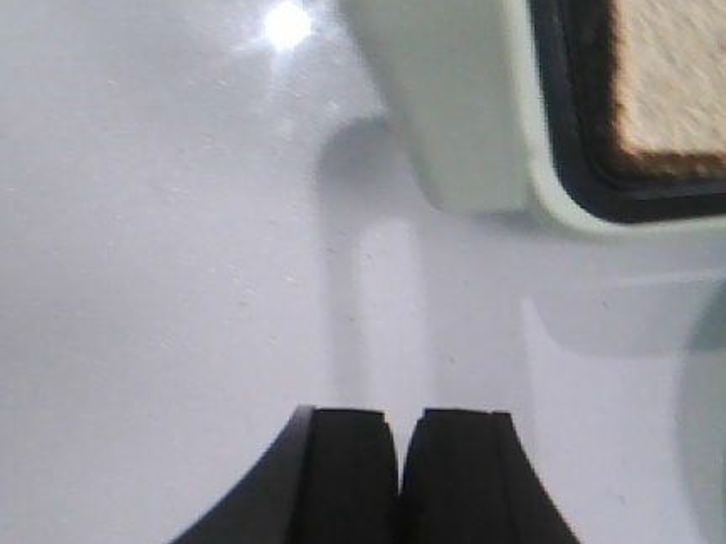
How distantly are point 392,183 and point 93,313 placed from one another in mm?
139

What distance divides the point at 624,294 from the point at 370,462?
0.893 feet

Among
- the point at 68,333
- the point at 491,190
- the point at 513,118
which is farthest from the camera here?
the point at 68,333

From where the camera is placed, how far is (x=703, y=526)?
0.33 meters

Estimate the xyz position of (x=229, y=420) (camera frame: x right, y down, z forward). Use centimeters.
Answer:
(-5.5, 6.2, 34.5)

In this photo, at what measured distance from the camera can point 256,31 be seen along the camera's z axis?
38.0cm

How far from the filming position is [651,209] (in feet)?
0.98

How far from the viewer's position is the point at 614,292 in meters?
0.35

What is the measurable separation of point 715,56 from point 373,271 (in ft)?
0.52

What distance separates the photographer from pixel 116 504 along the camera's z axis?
0.34 m

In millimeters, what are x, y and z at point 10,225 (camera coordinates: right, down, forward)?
(-151, -20, 365)

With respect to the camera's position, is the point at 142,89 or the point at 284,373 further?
the point at 142,89

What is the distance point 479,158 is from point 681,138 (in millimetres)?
110

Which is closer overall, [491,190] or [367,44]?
[367,44]

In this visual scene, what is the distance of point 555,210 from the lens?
299mm

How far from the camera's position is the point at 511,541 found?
0.277ft

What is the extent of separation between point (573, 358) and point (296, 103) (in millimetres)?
166

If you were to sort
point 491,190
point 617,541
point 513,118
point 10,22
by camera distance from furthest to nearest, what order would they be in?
point 10,22
point 617,541
point 491,190
point 513,118

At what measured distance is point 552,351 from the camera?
1.136ft

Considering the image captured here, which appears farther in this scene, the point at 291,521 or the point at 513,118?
the point at 513,118

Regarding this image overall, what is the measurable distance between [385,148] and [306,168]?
36mm

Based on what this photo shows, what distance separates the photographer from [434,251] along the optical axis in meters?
0.36

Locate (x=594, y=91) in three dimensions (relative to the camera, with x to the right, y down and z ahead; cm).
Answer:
(8.8, -6.9, 31.2)
